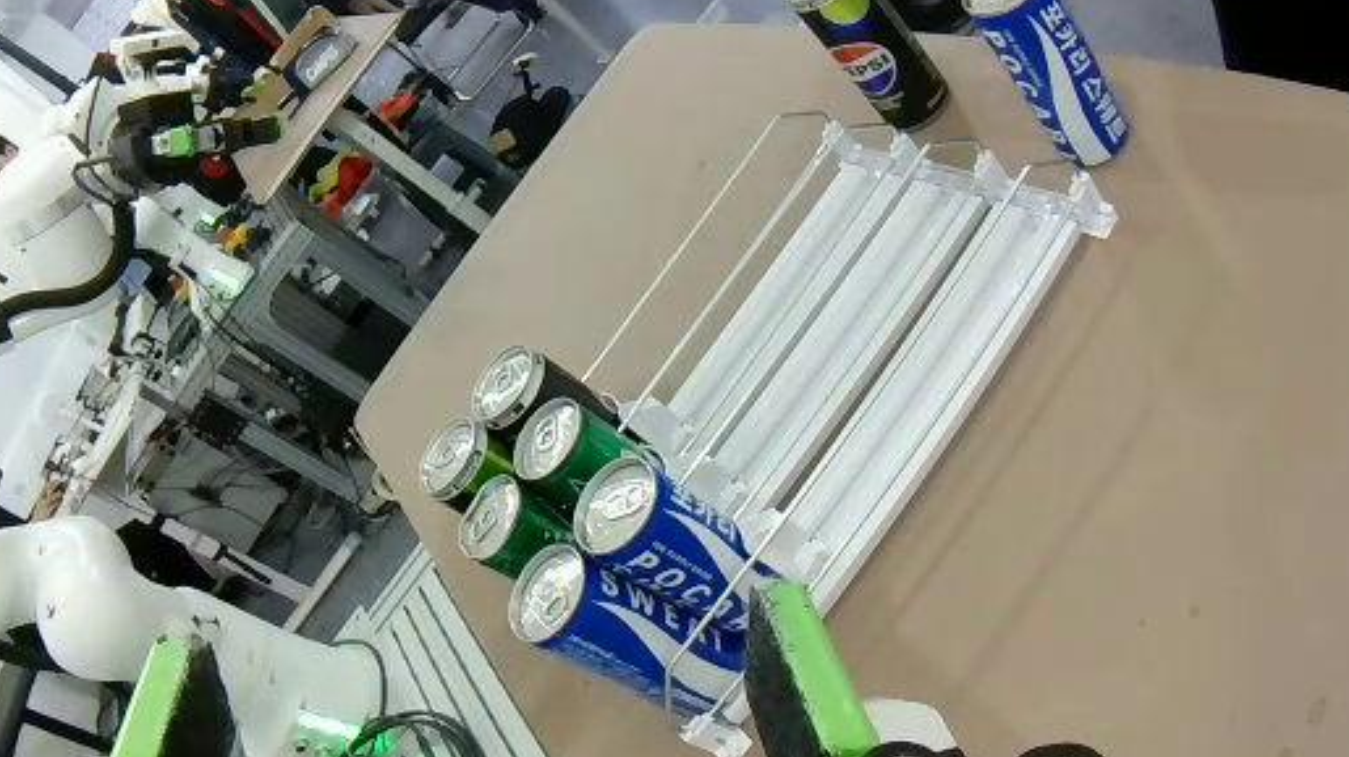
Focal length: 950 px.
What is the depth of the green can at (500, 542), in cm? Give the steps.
True size ≈ 4.6 cm
Endpoints: (482, 565), (536, 501)
Apparent size = √((536 − 482)² + (565 − 501)²) = 84 px
Distance from the camera = focal length × true size ÷ apparent size = 950 × 4.6 ÷ 84 = 52.0 cm
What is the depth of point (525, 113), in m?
2.318
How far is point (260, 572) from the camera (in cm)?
299.6
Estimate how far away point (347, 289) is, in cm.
310.9
